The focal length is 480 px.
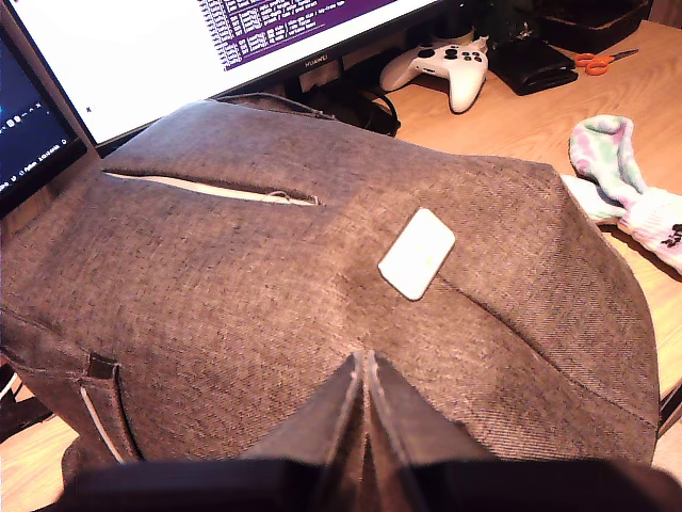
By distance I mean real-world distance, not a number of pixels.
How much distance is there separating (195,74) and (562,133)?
0.438 metres

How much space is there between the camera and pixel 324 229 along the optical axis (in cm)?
24.6

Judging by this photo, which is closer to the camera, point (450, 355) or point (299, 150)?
point (450, 355)

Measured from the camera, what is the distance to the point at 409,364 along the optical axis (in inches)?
8.28

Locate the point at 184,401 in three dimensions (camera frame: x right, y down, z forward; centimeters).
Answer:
(-7.7, 6.6, 22.9)

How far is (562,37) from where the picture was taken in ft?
2.364

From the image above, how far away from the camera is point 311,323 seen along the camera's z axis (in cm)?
21.8

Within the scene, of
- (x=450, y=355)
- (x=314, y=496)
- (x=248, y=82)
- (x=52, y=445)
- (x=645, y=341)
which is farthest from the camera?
(x=248, y=82)

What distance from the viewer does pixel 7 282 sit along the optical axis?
0.284 m

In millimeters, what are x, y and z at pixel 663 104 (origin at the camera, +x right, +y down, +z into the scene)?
(396, -198, 607)

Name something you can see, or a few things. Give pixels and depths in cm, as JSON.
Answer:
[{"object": "backpack", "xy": [321, 300], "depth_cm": 22.3}, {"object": "monitor", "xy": [214, 44], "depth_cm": 51.7}]

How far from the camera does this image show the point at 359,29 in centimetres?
59.4

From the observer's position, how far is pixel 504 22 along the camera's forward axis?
71.4 cm

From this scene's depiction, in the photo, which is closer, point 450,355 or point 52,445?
point 450,355

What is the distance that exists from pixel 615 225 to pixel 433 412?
0.466 meters

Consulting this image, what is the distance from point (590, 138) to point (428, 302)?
16.84 inches

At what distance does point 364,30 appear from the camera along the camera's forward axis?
599mm

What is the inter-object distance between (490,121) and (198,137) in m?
0.432
